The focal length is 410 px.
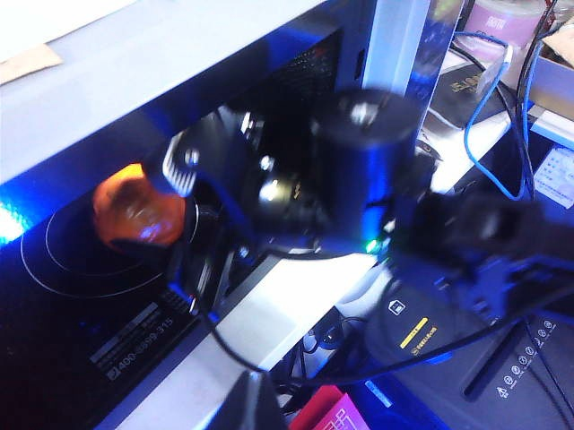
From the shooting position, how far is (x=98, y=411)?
286mm

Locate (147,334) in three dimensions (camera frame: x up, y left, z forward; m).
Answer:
(-0.093, 0.115, 0.321)

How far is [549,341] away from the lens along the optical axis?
0.578 metres

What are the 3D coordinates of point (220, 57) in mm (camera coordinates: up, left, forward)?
(65, 30, 167)

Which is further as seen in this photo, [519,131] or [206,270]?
[519,131]

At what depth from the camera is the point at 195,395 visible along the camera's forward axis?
0.329 meters

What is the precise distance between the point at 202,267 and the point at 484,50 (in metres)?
0.588

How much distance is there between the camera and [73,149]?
0.441 feet

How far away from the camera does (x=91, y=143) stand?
139mm

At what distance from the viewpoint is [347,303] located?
58.2 centimetres

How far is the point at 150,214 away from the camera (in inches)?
10.87

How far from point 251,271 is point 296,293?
0.056 m

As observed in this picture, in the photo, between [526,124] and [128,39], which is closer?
[128,39]

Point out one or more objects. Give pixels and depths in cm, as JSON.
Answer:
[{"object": "orange", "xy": [134, 210], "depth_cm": 27.6}]

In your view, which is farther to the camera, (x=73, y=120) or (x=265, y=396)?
(x=73, y=120)

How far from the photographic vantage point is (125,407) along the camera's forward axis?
0.972 feet

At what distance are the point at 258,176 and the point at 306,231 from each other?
5.1 cm

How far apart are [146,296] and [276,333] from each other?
123mm
